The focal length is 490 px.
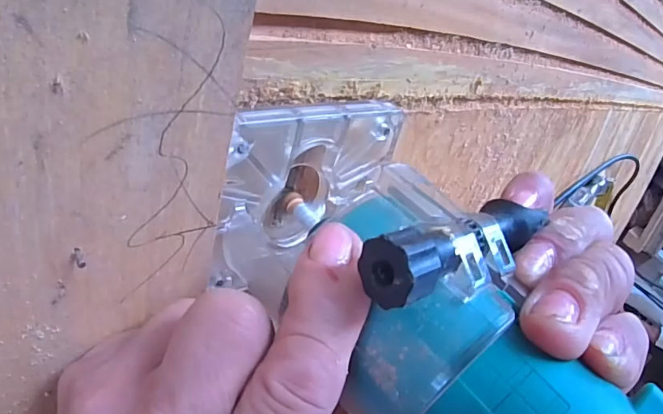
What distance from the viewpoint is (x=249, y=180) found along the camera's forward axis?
174mm

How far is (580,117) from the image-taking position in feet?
1.305

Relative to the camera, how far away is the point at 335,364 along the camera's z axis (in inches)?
4.81

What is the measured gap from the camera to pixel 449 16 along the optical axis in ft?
0.688

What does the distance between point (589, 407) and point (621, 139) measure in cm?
56.0

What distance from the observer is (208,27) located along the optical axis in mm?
120

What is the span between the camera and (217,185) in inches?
6.08

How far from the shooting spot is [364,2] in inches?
6.83

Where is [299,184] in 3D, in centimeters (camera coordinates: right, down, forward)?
(-1.4, -1.0, 21.0)

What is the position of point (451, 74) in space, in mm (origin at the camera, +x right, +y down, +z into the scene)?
(62, -66, 235)

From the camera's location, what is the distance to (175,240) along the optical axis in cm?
15.7

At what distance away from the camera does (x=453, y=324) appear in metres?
0.128

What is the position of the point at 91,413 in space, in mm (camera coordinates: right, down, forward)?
(-66, 59, 117)
